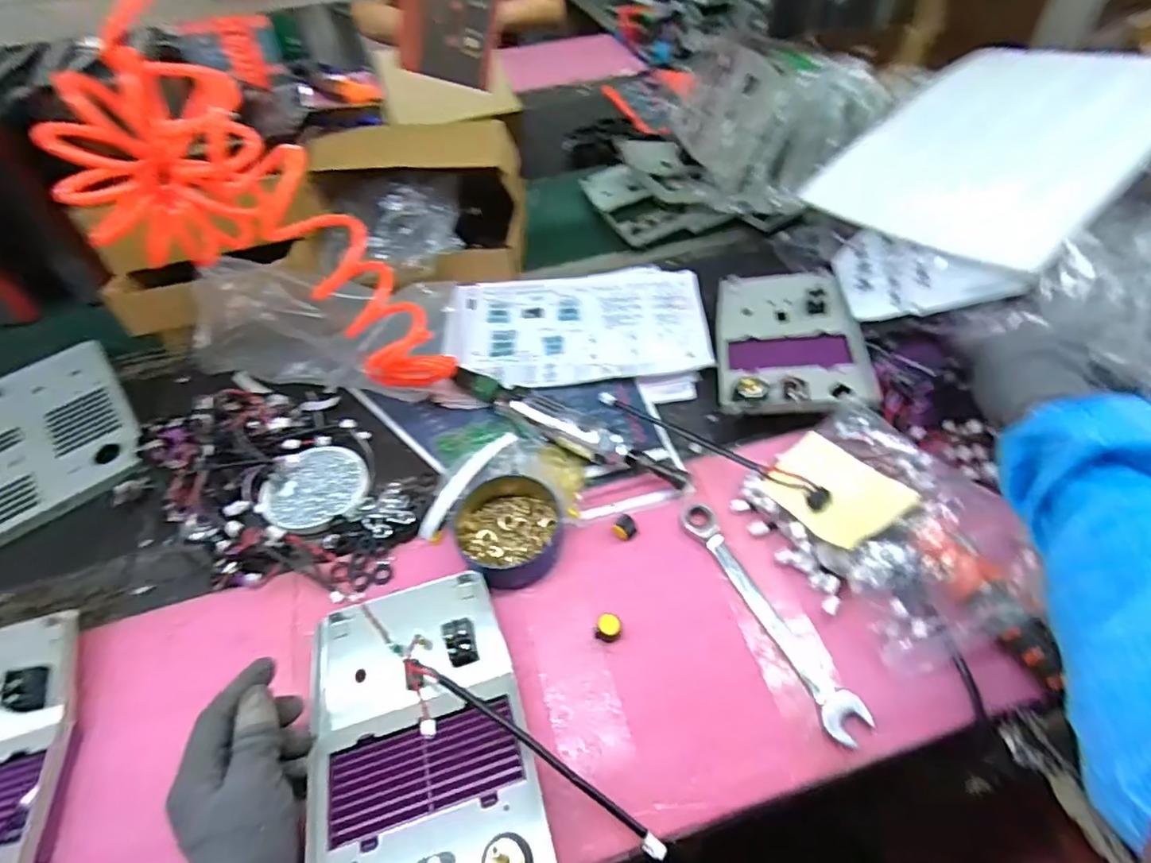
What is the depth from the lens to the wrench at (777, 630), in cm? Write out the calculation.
Edge pixels: (683, 511), (857, 745)
Actual size parallel to the image plane ~ 23.9 cm
Size in the image = sqrt((857 - 683)**2 + (745 - 511)**2) = 292 px
Focal length ~ 570 px
Depth = focal length * actual size / size in the image = 570 * 23.9 / 292 = 46.7 cm
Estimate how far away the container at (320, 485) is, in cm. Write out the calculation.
Edge pixels: (259, 490), (369, 490)
Actual size parallel to the image plane ~ 11.0 cm
Size in the image = 369 - 259 = 110 px
Depth = focal length * actual size / size in the image = 570 * 11.0 / 110 = 57.0 cm
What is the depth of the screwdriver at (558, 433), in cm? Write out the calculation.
Edge pixels: (457, 371), (683, 488)
Actual size parallel to the image plane ~ 26.2 cm
Size in the image = sqrt((683 - 457)**2 + (488 - 371)**2) = 254 px
Depth = focal length * actual size / size in the image = 570 * 26.2 / 254 = 58.8 cm
